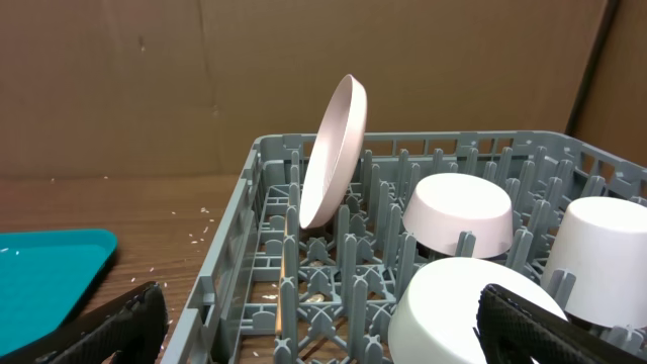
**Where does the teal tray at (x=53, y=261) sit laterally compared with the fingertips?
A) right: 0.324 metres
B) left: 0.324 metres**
B

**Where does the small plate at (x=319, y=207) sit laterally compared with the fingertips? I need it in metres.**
Left: 0.002 metres

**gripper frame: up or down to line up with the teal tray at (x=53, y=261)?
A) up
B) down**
B

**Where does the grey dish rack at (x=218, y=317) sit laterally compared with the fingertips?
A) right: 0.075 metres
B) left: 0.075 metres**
B

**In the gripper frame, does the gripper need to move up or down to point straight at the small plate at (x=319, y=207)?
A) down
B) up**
A

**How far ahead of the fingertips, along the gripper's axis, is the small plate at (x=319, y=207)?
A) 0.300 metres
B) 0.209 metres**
B

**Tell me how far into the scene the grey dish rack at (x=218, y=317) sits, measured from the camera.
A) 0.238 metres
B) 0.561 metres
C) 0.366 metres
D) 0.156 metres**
A

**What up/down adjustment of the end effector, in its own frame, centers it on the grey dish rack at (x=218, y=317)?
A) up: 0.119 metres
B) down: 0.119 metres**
B

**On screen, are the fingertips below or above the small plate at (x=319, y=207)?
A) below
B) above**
A

